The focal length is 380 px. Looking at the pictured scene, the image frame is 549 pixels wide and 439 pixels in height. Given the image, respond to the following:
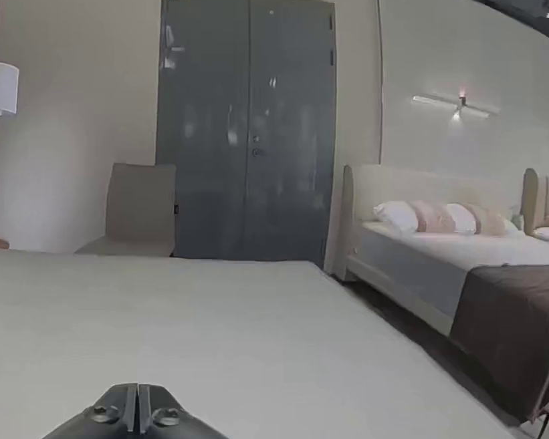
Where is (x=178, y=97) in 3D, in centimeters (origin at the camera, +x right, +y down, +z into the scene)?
(-69.9, -93.7, 275.0)

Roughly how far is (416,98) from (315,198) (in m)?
1.336

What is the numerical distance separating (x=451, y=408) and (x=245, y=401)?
367 mm

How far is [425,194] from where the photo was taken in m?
3.161

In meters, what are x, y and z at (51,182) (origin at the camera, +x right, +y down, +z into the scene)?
(-1.673, -0.299, 2.529)

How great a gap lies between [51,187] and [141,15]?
1.551 metres

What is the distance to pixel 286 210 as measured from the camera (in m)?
3.127

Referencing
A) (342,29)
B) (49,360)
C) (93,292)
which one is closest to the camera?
(49,360)

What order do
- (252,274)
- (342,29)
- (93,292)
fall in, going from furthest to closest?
(342,29), (252,274), (93,292)

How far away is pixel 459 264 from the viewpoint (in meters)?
1.874

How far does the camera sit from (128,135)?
267.3 centimetres

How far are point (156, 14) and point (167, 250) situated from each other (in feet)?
6.466

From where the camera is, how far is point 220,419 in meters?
0.504

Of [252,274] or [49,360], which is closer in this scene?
[49,360]

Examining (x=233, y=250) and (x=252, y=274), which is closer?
(x=252, y=274)

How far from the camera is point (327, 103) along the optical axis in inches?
121.44

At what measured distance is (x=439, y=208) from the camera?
2927 millimetres

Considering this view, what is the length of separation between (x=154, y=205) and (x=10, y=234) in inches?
60.11

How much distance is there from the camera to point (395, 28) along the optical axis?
315.5 centimetres

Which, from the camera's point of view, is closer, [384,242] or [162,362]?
[162,362]

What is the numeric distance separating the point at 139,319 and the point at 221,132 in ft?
7.468

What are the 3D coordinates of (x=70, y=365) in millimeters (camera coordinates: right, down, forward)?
(-337, 258, 555)

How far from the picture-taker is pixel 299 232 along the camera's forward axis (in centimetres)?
319.1
